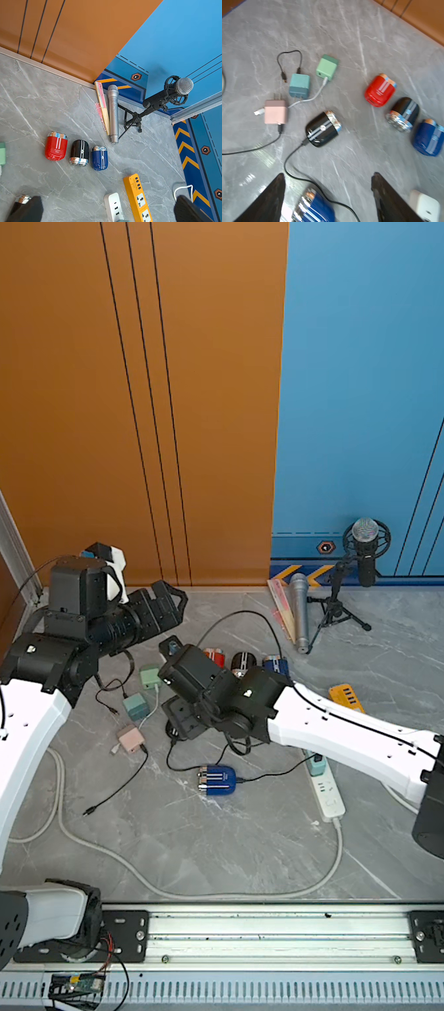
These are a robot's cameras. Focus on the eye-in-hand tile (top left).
<question>I'm curious how wide the red shaver at (55, 146) is.</question>
<answer>Roughly 0.054 metres</answer>
<question>Who's farther from the camera here, the red shaver at (55, 146) or the tripod at (172, 94)?</question>
<answer>The tripod</answer>
<question>Say the depth of the white power strip at (114, 209).</question>
<answer>Roughly 0.430 metres</answer>
<question>Compare the depth of the silver handheld microphone at (112, 112) and the orange power strip at (138, 202); which is closer to the camera?</question>
<answer>The orange power strip</answer>
